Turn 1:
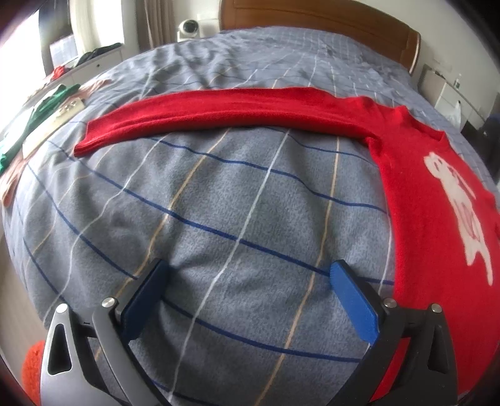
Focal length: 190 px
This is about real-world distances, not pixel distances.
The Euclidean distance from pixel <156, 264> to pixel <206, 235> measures 0.032 m.
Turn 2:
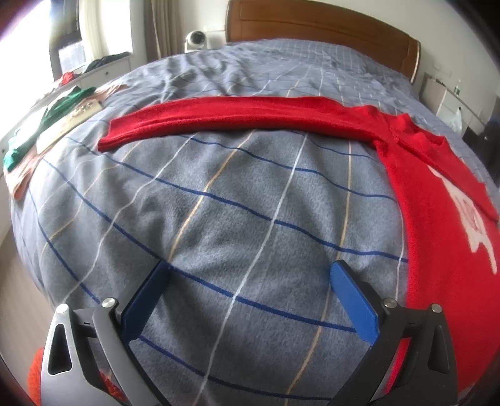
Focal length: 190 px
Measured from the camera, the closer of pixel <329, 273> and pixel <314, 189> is pixel <329, 273>.
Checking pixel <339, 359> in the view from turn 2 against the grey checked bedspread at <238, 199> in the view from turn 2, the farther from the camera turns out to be the grey checked bedspread at <238, 199> in the view from turn 2.
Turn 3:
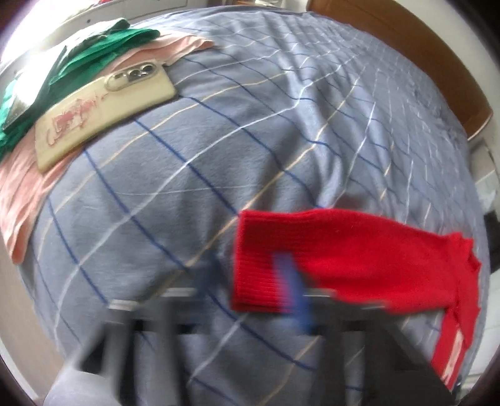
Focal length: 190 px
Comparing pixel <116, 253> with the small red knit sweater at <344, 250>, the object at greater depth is the small red knit sweater at <344, 250>.
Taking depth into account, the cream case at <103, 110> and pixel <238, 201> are 0.151 m apart.
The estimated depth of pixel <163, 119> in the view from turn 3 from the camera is 0.136 m.
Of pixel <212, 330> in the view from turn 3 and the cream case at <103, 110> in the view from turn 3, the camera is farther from the cream case at <103, 110> in the view from turn 3.
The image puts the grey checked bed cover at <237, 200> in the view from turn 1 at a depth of 0.118 m.
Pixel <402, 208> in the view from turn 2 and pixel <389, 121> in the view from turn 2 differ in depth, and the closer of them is pixel <402, 208> in the view from turn 2.
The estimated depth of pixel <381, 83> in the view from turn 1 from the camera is 0.443 m.
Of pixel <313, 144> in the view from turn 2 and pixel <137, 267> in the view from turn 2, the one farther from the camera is pixel <313, 144> in the view from turn 2.
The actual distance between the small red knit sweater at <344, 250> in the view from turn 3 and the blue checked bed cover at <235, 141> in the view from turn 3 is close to 0.117 m.
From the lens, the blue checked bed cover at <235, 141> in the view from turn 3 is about 0.142 m away.
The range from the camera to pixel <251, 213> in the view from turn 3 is 0.121 m.
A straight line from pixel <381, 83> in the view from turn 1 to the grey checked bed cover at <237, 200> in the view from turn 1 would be 0.715 m long.
